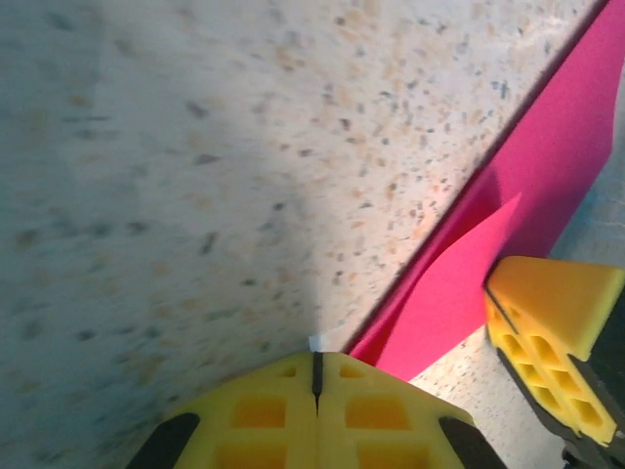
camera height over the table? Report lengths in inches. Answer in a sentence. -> The camera is 2.3 inches above the table.
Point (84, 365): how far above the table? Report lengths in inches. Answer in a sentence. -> Measured up from the table, point (84, 365) is at 0.0 inches.
